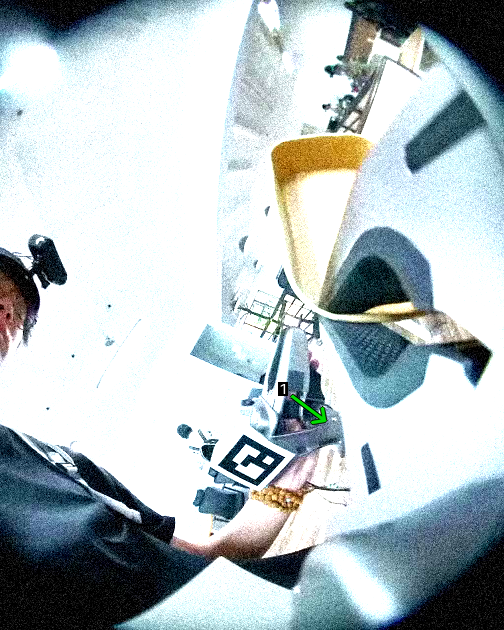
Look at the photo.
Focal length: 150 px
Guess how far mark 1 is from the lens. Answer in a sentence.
That's 14 centimeters.

